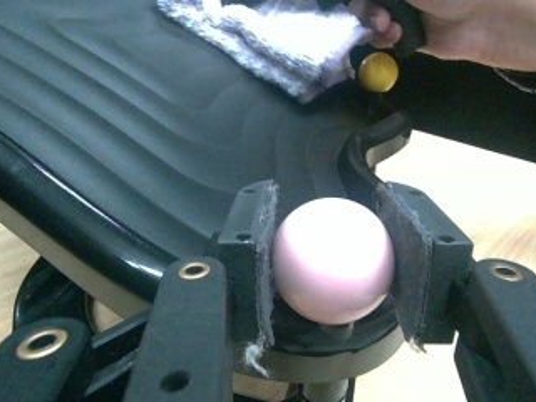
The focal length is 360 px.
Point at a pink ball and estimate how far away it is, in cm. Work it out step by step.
Position in the image: (332, 248)
Edges: (332, 198), (332, 324)
Size in pixels = 324 - 198 = 126 px
Real size ≈ 3.3 cm
Distance = focal length · real size / size in pixels = 360 · 3.3 / 126 = 9.4 cm
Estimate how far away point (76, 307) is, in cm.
22.9
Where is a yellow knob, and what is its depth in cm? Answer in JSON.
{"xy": [377, 69], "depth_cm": 28.2}
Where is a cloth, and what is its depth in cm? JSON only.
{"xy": [288, 39], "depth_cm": 23.8}
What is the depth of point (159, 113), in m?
0.176
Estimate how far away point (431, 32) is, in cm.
24.8
